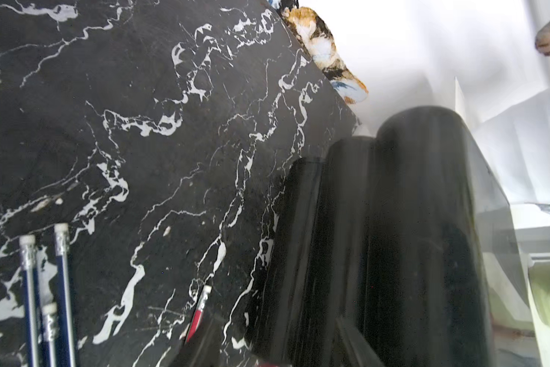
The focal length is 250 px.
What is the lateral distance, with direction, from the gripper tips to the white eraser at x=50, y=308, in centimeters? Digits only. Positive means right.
-14.1

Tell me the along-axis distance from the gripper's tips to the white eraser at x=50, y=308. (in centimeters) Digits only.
4.4

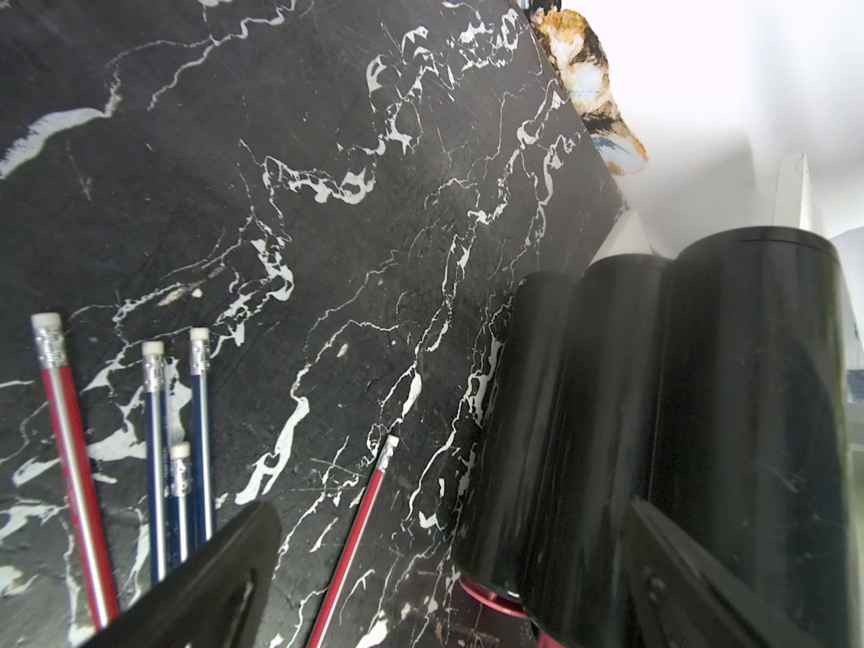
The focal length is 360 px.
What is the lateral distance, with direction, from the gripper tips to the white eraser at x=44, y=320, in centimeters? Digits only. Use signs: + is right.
-14.9

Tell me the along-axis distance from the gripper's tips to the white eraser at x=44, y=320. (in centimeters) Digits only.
5.5

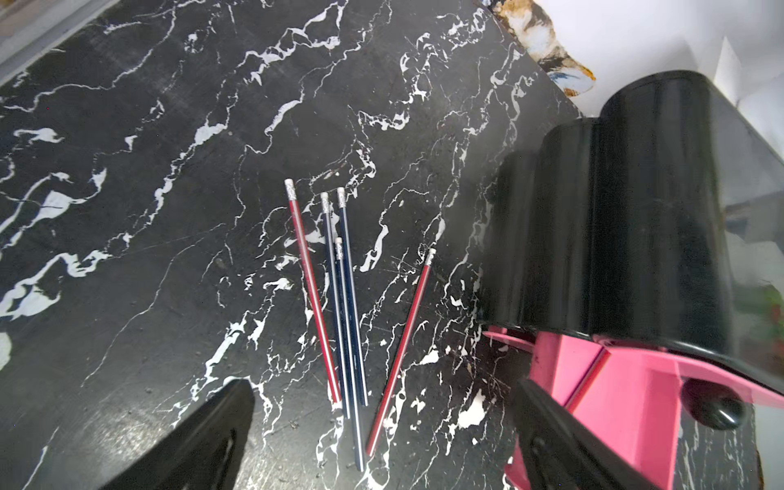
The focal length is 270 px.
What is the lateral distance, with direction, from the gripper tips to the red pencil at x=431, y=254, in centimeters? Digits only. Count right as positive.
5.1

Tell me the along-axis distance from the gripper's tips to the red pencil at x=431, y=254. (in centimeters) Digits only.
19.3

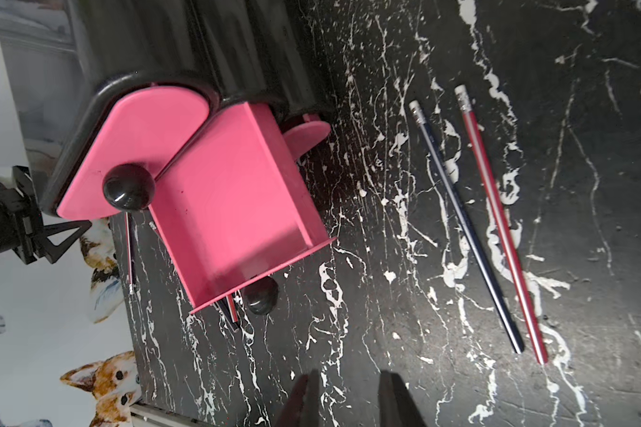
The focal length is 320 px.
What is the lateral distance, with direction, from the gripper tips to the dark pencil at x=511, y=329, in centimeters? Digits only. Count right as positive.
11.3

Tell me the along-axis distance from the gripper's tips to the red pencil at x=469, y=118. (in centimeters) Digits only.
16.8

